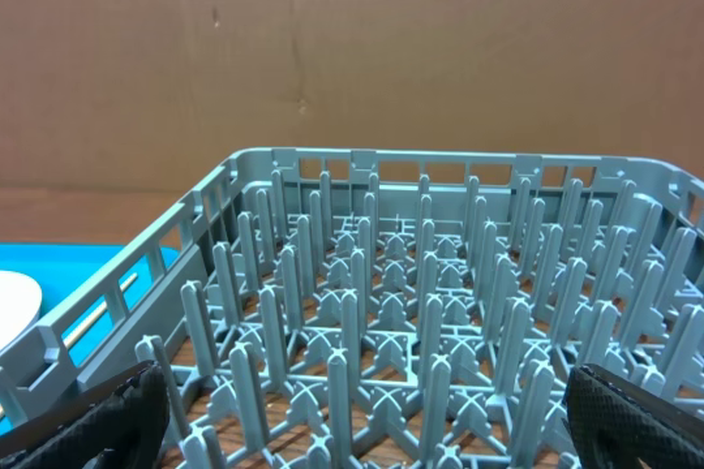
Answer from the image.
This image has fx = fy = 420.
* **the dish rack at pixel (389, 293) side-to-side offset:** Right 0.018 m
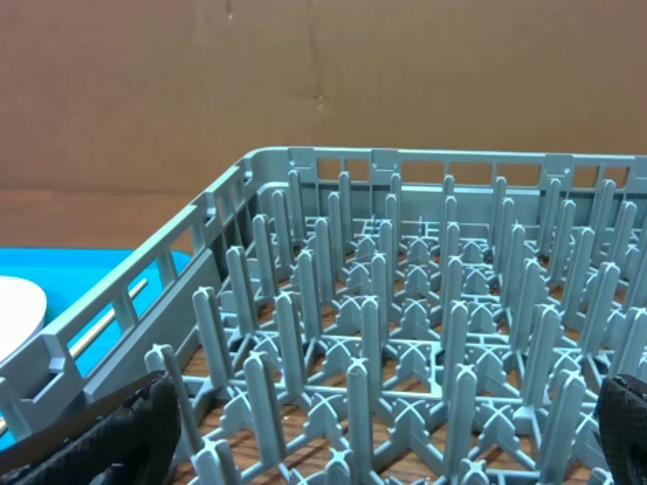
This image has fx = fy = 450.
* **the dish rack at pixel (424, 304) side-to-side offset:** Right 0.029 m
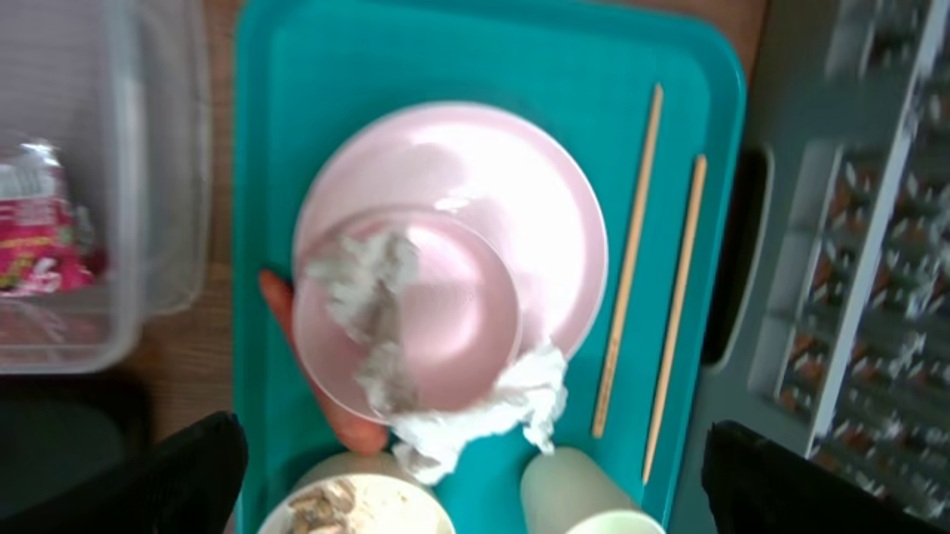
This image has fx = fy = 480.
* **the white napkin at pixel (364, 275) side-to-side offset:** Left 0.056 m
